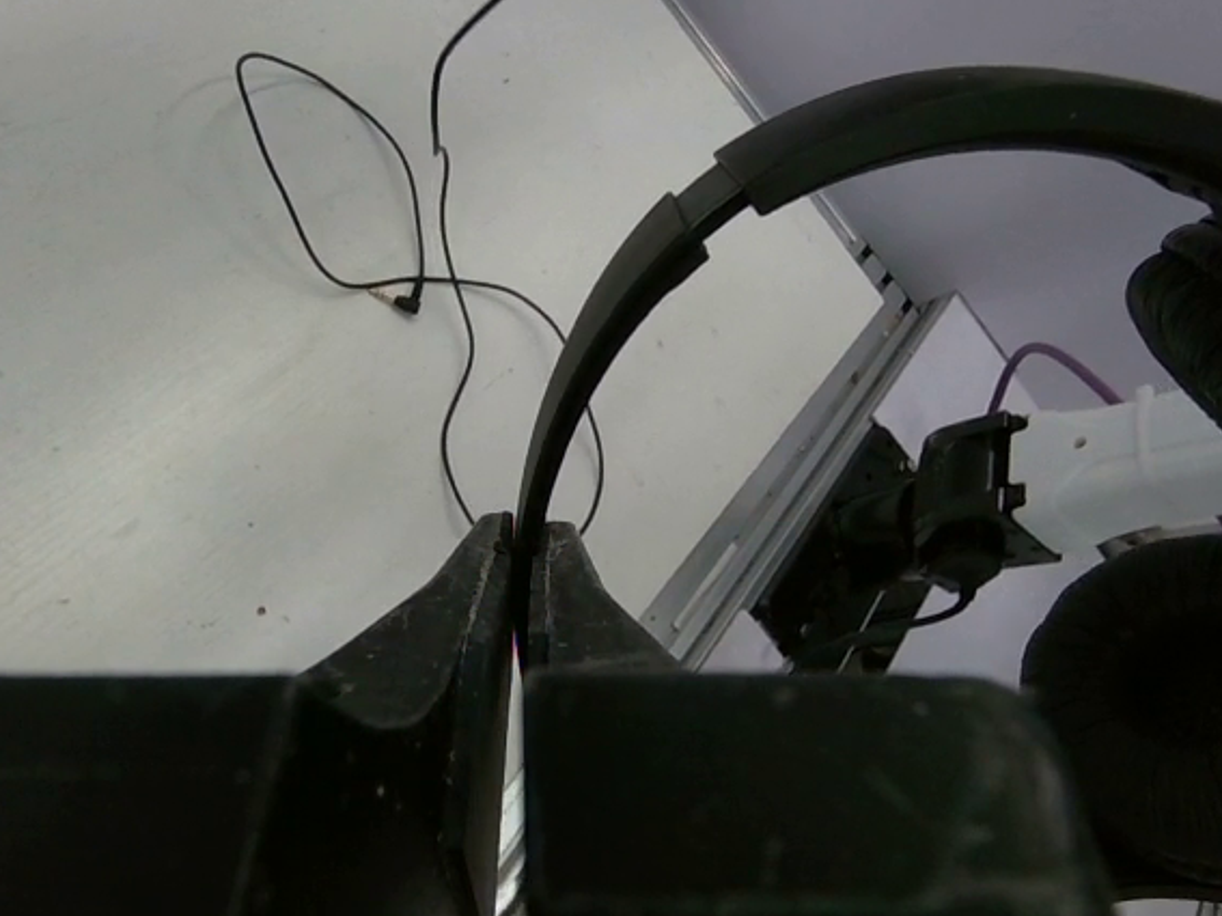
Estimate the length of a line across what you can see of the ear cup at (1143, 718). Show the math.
Physical span: about 5.9 cm
Edge pixels: (1143, 546), (1143, 856)
Span in the image = 856 - 546 = 310 px
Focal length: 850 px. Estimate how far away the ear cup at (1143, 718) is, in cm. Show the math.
Distance = focal length * physical span / span in the image = 850 * 5.9 / 310 = 16.2 cm
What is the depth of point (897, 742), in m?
0.033
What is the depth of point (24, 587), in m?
0.336
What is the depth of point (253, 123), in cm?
44.6
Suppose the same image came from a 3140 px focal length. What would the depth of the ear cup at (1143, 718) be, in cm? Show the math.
Distance = focal length * physical span / span in the image = 3140 * 5.9 / 310 = 59.8 cm
